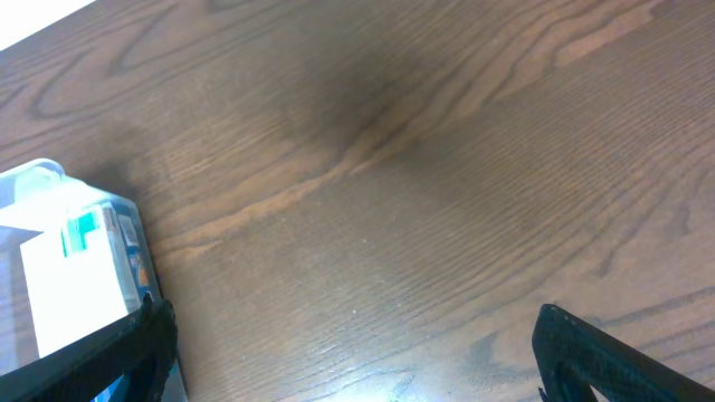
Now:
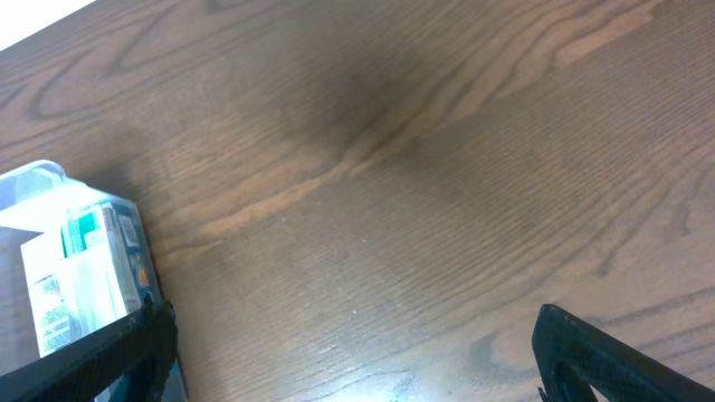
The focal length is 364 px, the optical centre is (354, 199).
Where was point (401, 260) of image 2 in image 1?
[401, 260]
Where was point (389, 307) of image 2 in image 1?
[389, 307]
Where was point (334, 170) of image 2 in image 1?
[334, 170]
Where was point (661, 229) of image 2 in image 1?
[662, 229]
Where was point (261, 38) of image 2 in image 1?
[262, 38]
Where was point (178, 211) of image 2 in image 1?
[178, 211]
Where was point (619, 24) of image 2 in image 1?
[619, 24]
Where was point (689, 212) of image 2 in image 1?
[690, 212]
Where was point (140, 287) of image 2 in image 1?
[139, 287]
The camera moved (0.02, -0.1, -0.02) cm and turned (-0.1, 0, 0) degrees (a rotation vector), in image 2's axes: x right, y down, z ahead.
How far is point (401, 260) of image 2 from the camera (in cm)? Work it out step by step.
Match in image 1: (401, 260)
Lens distortion: small
Without the rotation = (401, 260) rotated by (0.1, 0, 0) degrees = (401, 259)
Disparity in y = 259 - 260 = -1 px, too small to triangulate
Depth by eye ~ 32.4 cm
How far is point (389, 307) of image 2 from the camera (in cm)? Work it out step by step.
Match in image 1: (389, 307)
Lens distortion: small
Without the rotation = (389, 307) rotated by (0.1, 0, 0) degrees = (389, 306)
Disparity in y = 306 - 307 = -1 px, too small to triangulate
Depth by eye ~ 31.8 cm
